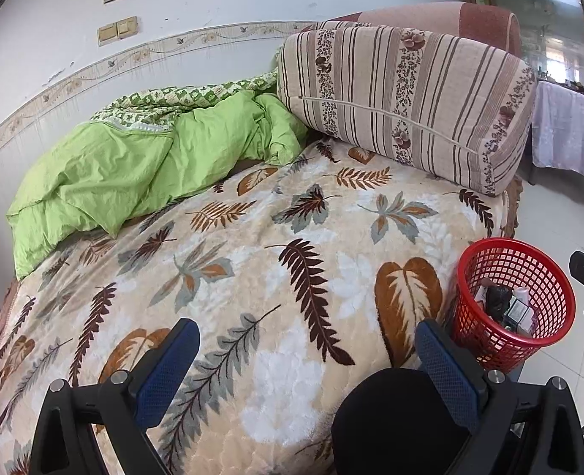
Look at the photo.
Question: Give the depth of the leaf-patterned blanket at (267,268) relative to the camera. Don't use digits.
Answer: Three hundred eighty-nine millimetres.

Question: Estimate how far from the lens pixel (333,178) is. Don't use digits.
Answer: Six hundred nineteen millimetres.

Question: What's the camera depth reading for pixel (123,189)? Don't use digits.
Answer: Five hundred eighty-four millimetres.

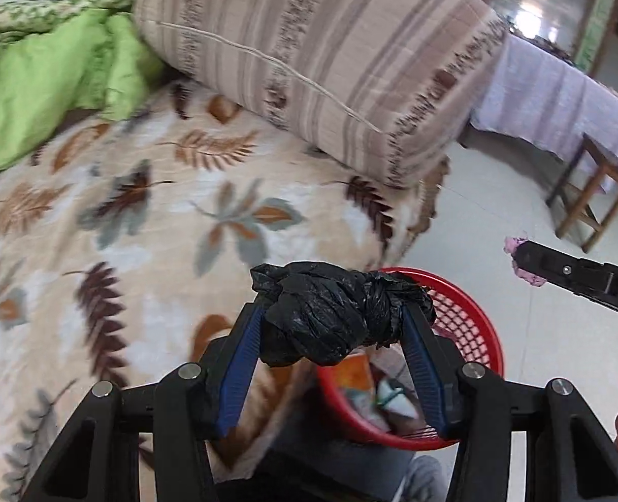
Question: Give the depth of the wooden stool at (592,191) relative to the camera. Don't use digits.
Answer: Nine hundred ninety millimetres.

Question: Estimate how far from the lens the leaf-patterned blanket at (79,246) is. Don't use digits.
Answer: Three hundred sixteen millimetres.

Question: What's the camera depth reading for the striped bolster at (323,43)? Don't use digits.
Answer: Three hundred seventy-six millimetres.

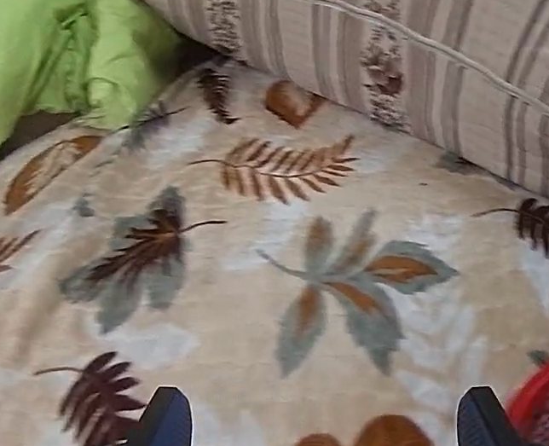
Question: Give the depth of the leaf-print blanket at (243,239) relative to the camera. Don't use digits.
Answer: Four hundred forty-two millimetres.

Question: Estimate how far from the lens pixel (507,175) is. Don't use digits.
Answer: Four hundred sixty-four millimetres.

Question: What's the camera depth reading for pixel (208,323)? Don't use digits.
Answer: Three hundred fifty-nine millimetres.

